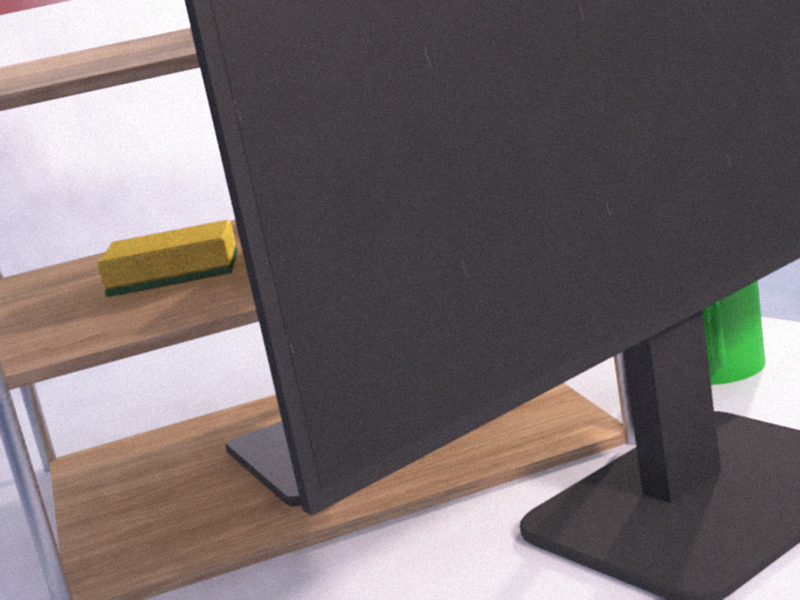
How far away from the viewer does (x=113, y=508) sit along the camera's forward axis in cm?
98.7

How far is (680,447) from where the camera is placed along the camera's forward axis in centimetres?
82.6

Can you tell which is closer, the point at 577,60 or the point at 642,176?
the point at 577,60

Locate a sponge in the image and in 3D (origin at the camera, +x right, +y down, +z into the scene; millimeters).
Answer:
(168,258), at (-176, -31, 925)

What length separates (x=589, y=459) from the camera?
0.935m

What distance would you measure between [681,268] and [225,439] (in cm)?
46.9

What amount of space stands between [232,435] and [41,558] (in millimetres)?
287

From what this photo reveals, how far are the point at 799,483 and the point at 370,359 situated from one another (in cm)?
35.1

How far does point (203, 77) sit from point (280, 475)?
1.543 ft

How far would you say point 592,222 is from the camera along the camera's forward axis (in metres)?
0.730

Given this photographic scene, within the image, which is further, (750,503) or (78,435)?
(78,435)

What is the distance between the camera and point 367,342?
25.02 inches

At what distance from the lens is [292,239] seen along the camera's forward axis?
1.964 ft

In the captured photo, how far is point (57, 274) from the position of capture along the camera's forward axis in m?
1.035

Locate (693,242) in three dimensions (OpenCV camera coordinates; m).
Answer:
(0.190, -0.037, 0.791)

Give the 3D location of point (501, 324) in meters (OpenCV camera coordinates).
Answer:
(0.058, 0.014, 0.694)

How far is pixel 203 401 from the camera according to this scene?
3.967ft

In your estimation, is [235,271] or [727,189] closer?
[727,189]
